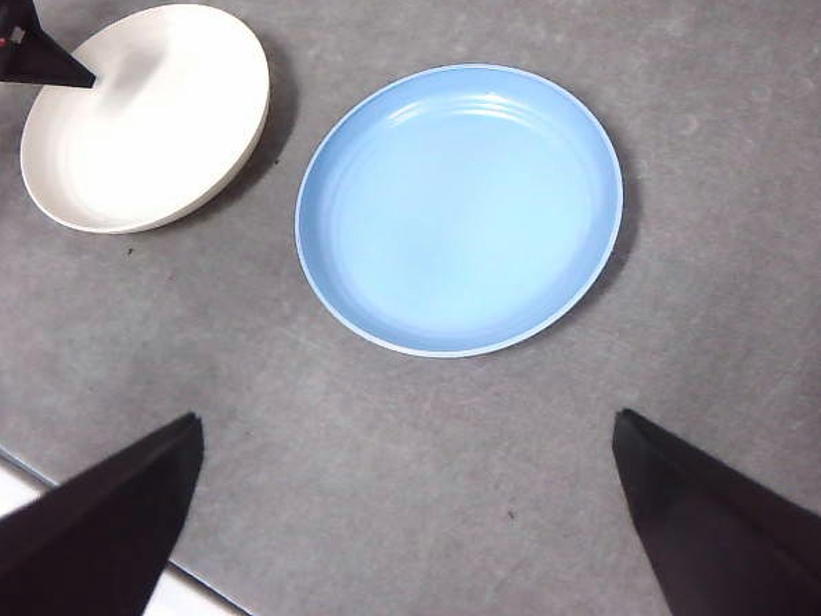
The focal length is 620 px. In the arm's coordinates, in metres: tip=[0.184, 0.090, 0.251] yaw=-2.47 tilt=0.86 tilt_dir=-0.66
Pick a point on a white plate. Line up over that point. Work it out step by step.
White plate: pixel (128, 152)
Where the gripper would land: (524, 531)
Error right in the picture ≈ -0.279 m
Error up in the picture ≈ 0.273 m
Picture right, in the arm's axes = (cos(yaw), sin(yaw)) = (cos(-2.47), sin(-2.47)) = (-0.783, -0.622)
Picture up, in the arm's axes = (-sin(yaw), cos(yaw)) = (0.622, -0.783)
Move = error right · picture right + error up · picture up = -0.279 · (-0.783, -0.622) + 0.273 · (0.622, -0.783) = (0.388, -0.040) m
New position = tip + move = (0.184, 0.090) + (0.388, -0.040) = (0.572, 0.050) m
Distance to move = √(0.388² + (-0.040)²) = 0.390 m
Lined up before moving (within 0.02 m)? 0.390 ≥ 0.02, so no
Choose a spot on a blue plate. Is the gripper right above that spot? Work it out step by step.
Blue plate: pixel (460, 201)
Where the gripper would land: (524, 531)
Error right in the picture ≈ -0.024 m
Error up in the picture ≈ 0.197 m
Picture right, in the arm's axes = (cos(yaw), sin(yaw)) = (cos(-2.47), sin(-2.47)) = (-0.783, -0.622)
Picture up, in the arm's axes = (-sin(yaw), cos(yaw)) = (0.622, -0.783)
Move = error right · picture right + error up · picture up = -0.024 · (-0.783, -0.622) + 0.197 · (0.622, -0.783) = (0.141, -0.139) m
New position = tip + move = (0.184, 0.090) + (0.141, -0.139) = (0.325, -0.049) m
Distance to move = √(0.141² + (-0.139)²) = 0.198 m
Lined up (within 0.02 m)? 0.198 ≥ 0.02, so no
